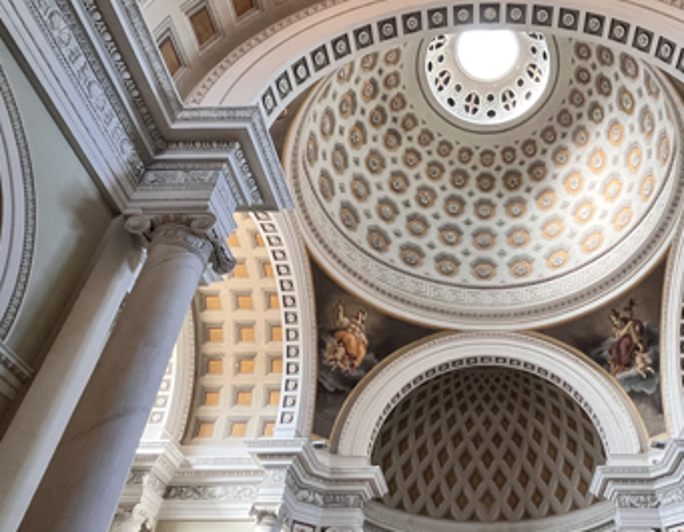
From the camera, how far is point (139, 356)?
6.80 metres

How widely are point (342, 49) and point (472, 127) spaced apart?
30.0 ft

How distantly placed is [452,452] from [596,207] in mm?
8078

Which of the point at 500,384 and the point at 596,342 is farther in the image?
the point at 500,384

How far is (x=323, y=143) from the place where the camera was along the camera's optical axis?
16.5 metres

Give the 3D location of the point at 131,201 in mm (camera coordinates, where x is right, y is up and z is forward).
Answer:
(-2270, 666, 8340)

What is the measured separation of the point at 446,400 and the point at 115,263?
12830 mm

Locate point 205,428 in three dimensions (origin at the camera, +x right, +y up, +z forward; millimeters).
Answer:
(-2925, -3710, 15518)

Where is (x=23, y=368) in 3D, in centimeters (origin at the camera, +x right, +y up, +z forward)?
(-279, -98, 669)

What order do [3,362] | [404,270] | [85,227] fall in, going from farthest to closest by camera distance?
1. [404,270]
2. [85,227]
3. [3,362]

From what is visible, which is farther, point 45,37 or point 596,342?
point 596,342

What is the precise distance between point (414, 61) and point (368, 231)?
4.85m

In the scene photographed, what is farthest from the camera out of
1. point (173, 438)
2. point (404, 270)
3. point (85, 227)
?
point (404, 270)

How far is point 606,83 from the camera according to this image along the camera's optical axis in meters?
16.4

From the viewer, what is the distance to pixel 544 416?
58.4 ft

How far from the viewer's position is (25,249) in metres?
6.98

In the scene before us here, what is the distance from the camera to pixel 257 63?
9.70 metres

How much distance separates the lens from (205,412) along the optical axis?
1567 centimetres

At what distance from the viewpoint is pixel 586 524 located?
15986 millimetres

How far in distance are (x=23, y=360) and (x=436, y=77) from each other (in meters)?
15.0

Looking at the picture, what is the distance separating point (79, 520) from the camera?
5.70m

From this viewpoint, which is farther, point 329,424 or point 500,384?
point 500,384

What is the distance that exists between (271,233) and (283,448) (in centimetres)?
459
